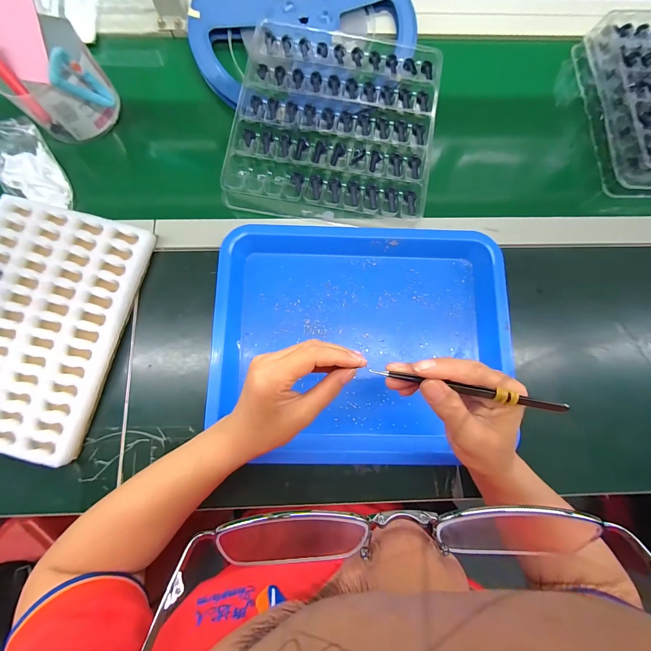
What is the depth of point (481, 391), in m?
0.216
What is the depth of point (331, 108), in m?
0.384
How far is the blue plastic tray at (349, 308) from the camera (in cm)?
35.0
